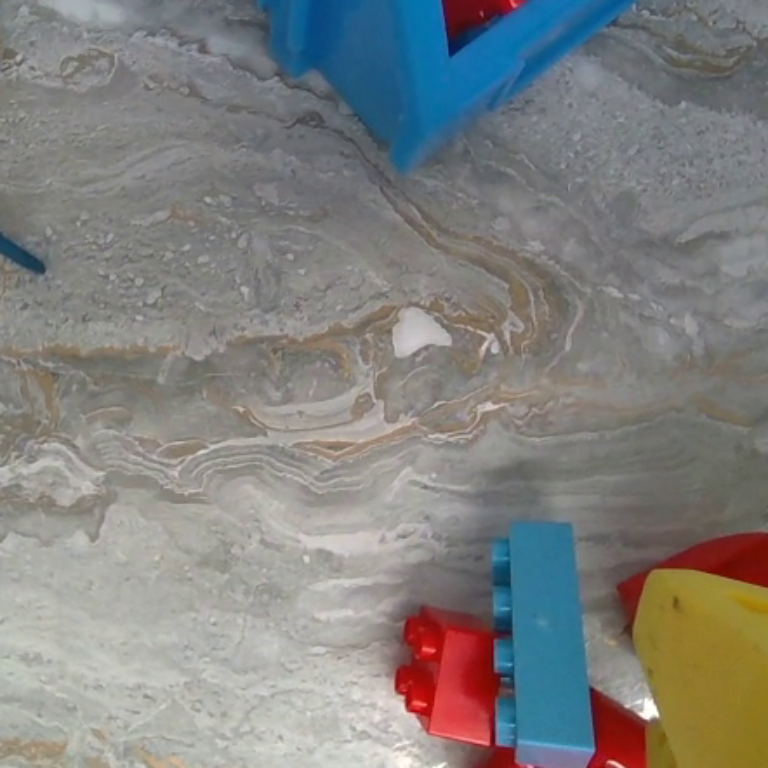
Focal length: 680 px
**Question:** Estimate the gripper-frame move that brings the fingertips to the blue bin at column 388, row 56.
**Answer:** 2.5 cm to the right, 6.4 cm up, 14.4 cm forward.

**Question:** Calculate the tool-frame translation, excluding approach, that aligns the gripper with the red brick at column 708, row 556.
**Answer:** 13.7 cm to the right, 8.7 cm down.

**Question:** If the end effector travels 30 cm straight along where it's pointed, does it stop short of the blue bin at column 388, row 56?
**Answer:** No.

